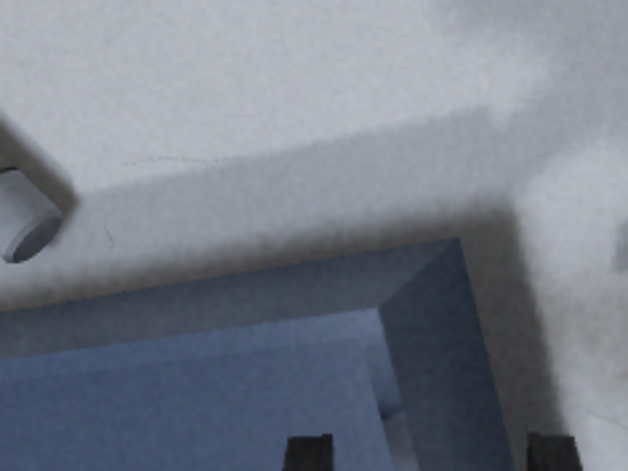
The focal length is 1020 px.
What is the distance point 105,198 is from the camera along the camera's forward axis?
18.9 centimetres

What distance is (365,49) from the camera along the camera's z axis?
16.0 centimetres

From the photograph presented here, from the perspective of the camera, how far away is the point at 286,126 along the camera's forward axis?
0.170 meters

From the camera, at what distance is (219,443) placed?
0.189m
